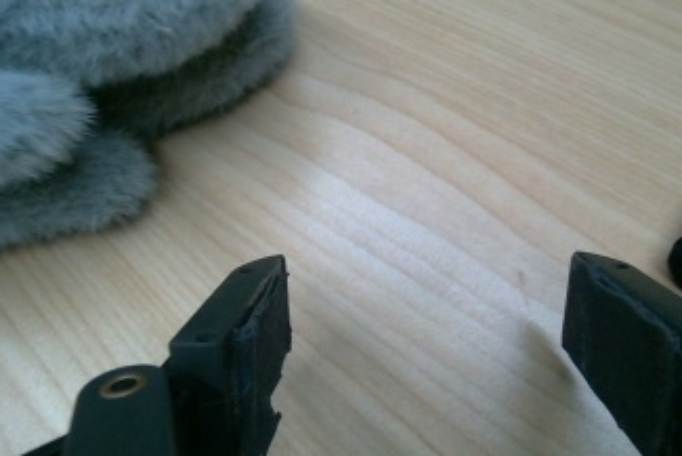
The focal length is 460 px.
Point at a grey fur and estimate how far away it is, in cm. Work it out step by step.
Position in the image: (15, 114)
Endpoints: (17, 74), (17, 181)
Span in the image = 181 - 74 = 107 px
Physical span ≈ 2.6 cm
Distance from the camera = focal length · physical span / span in the image = 460 · 2.6 / 107 = 11.2 cm
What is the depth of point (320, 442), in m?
0.10
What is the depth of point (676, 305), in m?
0.07
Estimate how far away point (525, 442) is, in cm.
10.2
